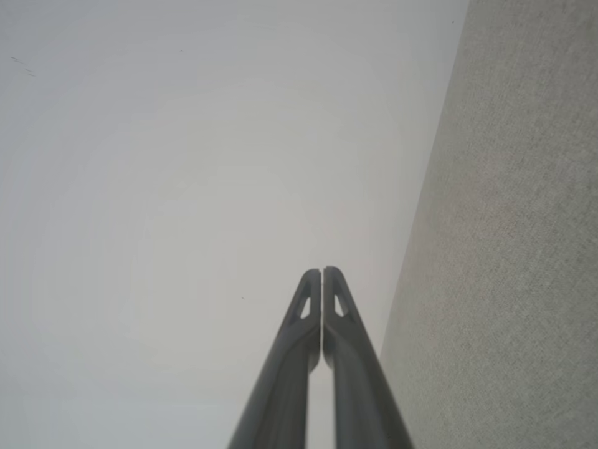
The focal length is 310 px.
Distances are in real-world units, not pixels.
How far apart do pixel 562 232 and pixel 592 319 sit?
4.6 centimetres

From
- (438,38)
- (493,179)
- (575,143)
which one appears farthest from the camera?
(438,38)

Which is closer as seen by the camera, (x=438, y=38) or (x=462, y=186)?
(x=462, y=186)

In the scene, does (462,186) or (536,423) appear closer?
(536,423)

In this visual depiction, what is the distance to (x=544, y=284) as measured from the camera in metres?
0.17

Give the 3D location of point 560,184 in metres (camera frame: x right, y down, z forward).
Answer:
(0.144, -0.022, 0.158)

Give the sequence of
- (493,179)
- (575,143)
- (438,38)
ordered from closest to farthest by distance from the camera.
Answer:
(575,143)
(493,179)
(438,38)

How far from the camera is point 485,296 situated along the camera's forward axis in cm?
22.5

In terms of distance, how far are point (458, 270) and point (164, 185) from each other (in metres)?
0.49

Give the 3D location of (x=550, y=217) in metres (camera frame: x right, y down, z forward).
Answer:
(0.143, -0.004, 0.164)

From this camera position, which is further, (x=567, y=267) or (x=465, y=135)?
(x=465, y=135)

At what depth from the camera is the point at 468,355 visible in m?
0.25

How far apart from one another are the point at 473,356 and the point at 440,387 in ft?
0.29

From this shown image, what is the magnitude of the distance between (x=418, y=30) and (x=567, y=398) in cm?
50.7

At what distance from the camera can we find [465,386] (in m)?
0.26

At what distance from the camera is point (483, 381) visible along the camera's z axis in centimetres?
22.7

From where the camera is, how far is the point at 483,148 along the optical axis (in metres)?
0.24

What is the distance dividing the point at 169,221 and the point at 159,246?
0.06 m

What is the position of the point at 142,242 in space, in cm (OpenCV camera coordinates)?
(-30.1, 3.6, 60.3)

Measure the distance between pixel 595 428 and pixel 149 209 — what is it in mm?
619

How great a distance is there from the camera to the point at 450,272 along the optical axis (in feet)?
0.95

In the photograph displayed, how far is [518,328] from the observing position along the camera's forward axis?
0.618 feet

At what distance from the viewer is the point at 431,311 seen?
1.116 ft
